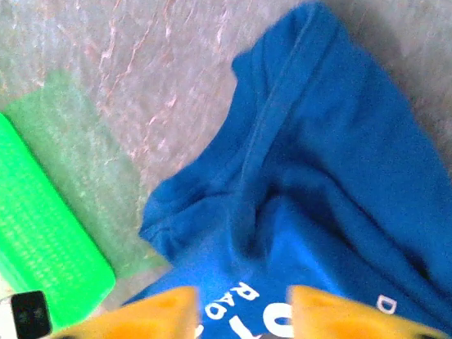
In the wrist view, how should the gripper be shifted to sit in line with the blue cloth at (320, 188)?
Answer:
Roughly 30 millimeters right and 14 millimeters up.
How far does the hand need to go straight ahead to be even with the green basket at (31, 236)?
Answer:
Approx. 260 millimeters.
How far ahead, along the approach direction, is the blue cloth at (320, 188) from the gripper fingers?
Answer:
Roughly 43 millimeters ahead of the tips.
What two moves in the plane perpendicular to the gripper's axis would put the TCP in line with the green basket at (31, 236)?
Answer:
Move the gripper 267 millimeters left and 166 millimeters down.
